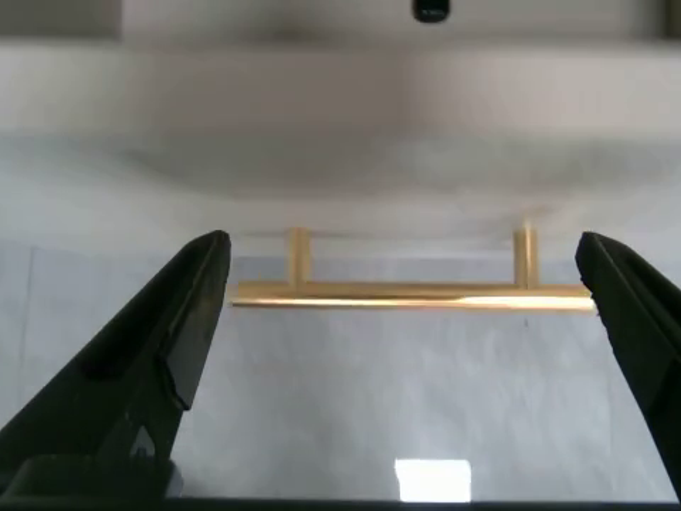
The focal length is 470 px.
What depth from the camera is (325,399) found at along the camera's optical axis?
65.2 centimetres

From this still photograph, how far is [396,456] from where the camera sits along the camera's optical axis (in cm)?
63.5

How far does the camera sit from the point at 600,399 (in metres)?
0.62

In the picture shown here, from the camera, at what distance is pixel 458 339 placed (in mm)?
648

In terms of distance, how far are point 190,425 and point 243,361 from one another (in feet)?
0.36

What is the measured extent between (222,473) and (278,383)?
0.463ft

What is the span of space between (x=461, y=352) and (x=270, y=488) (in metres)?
0.32

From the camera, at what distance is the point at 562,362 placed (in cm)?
63.2

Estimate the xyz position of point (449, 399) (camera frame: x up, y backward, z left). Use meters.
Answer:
(-0.202, -0.638, -0.153)

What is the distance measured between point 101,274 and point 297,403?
1.128 feet

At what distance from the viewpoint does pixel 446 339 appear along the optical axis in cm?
65.0

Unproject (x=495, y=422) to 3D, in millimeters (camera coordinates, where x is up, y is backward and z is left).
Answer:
(-233, -629, -217)

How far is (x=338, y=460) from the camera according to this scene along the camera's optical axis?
0.64 m

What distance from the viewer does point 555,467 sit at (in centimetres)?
61.3
